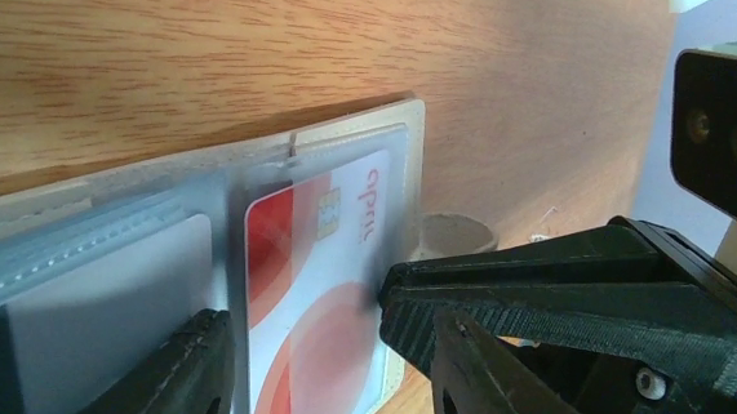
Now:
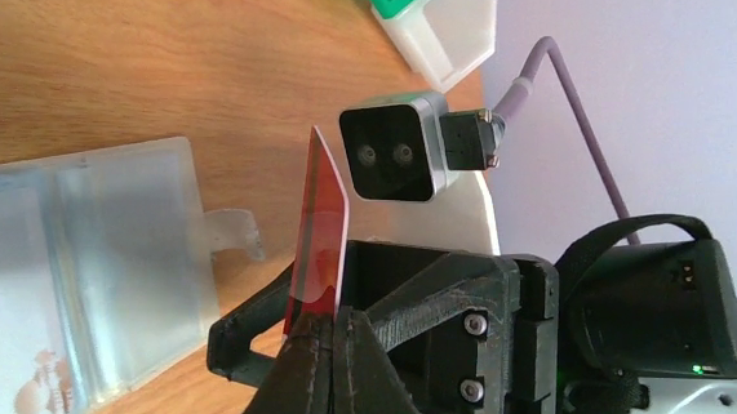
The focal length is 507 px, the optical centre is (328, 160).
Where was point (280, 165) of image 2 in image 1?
[489, 122]
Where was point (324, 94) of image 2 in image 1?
[555, 6]
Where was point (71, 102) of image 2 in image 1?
[213, 25]
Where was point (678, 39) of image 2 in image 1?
out of view
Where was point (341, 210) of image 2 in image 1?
moved
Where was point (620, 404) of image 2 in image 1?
out of view
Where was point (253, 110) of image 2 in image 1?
[478, 34]
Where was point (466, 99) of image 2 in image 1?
[666, 12]
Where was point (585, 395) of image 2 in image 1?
out of view
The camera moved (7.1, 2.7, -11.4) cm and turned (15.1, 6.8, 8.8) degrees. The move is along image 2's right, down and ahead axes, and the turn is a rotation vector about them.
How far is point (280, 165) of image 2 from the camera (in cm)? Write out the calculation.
Match in image 1: (489, 122)
Lens distortion: small
Without the rotation = (489, 122) rotated by (-15.1, -6.8, -8.8) degrees = (429, 236)
Shift in x = 429 − 280 = 149 px
Pixels from centre = 429 − 328 = 101 px
Depth = (focal length × move right − pixels from centre × move ahead) / shift = (507 × 7.1 − 101 × (-11.4)) / 149 = (3599.7 − (-1151.4)) / 149 = 4751.1 / 149 = 31.9 cm
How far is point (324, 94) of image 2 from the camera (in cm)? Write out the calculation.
Match in image 1: (555, 6)
Lens distortion: small
Without the rotation = (555, 6) rotated by (-15.1, -6.8, -8.8) degrees = (463, 122)
Shift in x = 463 − 324 = 139 px
Pixels from centre = 463 − 328 = 135 px
Depth = (focal length × move right − pixels from centre × move ahead) / shift = (507 × 7.1 − 135 × (-11.4)) / 139 = (3599.7 − (-1539)) / 139 = 5138.7 / 139 = 37.0 cm
